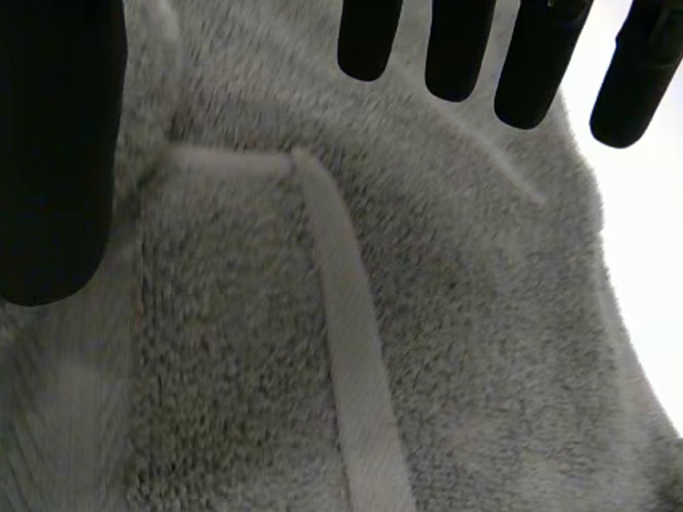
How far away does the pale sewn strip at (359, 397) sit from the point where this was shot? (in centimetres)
17.4

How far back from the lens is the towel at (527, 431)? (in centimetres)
19.8

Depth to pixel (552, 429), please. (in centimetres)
20.4

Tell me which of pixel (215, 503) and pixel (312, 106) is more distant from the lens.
pixel (312, 106)

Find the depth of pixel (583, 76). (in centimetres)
38.5

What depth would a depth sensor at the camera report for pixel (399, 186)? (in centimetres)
22.4

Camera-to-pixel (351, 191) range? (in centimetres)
21.0

